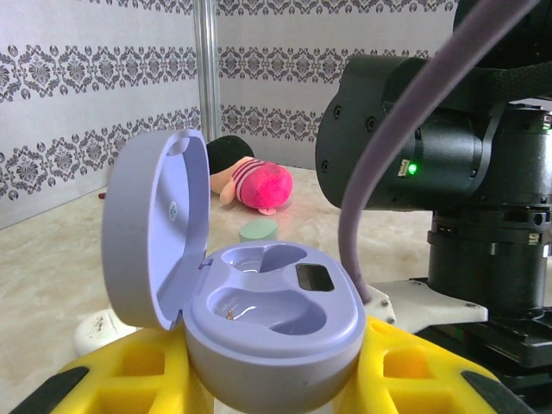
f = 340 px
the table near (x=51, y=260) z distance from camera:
412 mm.
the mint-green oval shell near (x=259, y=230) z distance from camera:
436 mm.
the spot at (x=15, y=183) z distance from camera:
485 mm.
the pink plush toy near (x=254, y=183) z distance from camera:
513 mm.
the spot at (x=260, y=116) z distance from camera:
831 mm.
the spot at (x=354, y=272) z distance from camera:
135 mm.
